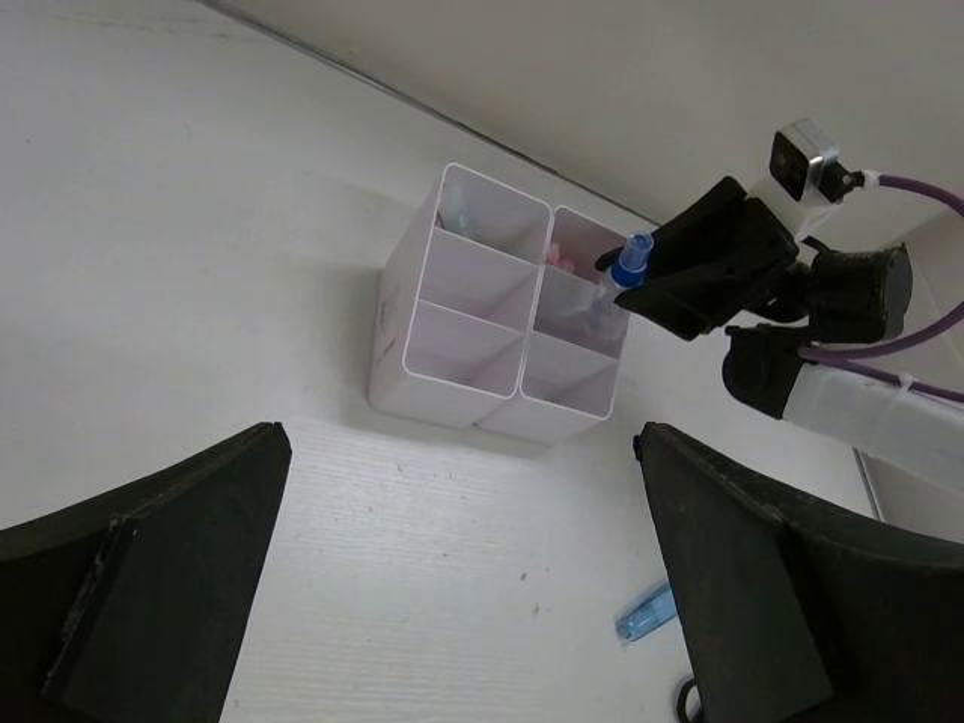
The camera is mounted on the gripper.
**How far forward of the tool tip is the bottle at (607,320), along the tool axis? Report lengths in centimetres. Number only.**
27.2

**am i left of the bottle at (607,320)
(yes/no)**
Yes

